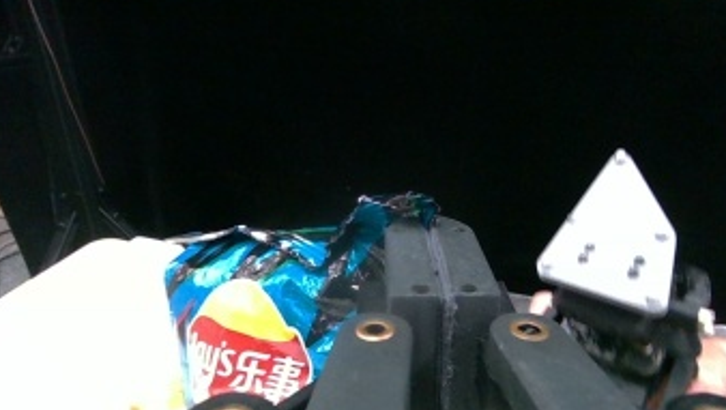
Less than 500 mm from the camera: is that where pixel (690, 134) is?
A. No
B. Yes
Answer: A
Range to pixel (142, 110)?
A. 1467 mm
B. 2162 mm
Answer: A
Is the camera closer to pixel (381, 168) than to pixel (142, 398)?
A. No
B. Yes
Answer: A
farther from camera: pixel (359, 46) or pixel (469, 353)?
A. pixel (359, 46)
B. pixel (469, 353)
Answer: A
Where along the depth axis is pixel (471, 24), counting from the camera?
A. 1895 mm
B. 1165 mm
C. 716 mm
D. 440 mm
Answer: B
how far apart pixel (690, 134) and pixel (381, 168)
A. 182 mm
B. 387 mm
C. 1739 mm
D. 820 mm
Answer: D
